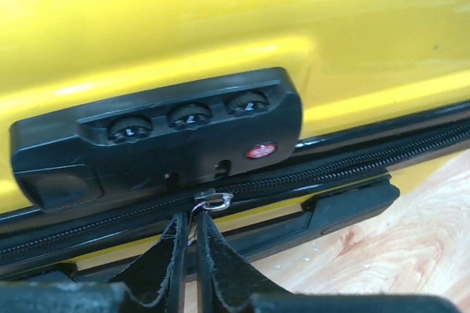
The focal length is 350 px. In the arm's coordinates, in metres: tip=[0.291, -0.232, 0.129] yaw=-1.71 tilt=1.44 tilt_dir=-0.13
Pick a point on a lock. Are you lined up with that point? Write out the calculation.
Lock: pixel (161, 136)
Going straight down, the gripper lands at: (191, 220)
Offset right in the picture ≈ -0.005 m
Offset up in the picture ≈ -0.007 m (as if seen from straight overhead; perspective puts the point's pixel above the landing spot)
Picture right, in the arm's axes = (cos(yaw), sin(yaw)) = (cos(-1.71), sin(-1.71)) = (-0.139, -0.990)
Picture up, in the arm's axes = (-sin(yaw), cos(yaw)) = (0.990, -0.139)
Move = offset right * picture right + offset up * picture up = -0.005 * (-0.139, -0.990) + (-0.007) * (0.990, -0.139) = (-0.006, 0.006) m
Target = tip + move = (0.291, -0.232) + (-0.006, 0.006) = (0.285, -0.226) m
Length of the move = sqrt((-0.006)^2 + 0.006^2) = 0.008 m
Lined up (within 0.02 m)? 0.008 < 0.02, so yes
